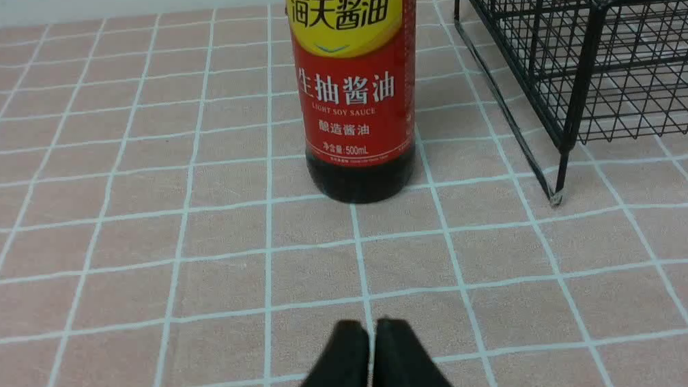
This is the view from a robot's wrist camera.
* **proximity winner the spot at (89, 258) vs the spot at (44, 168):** the spot at (89, 258)
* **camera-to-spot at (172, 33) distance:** 57.0cm
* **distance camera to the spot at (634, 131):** 41.8cm
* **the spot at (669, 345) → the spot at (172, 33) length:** 47.1cm
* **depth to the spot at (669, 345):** 29.1cm
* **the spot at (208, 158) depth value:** 42.7cm
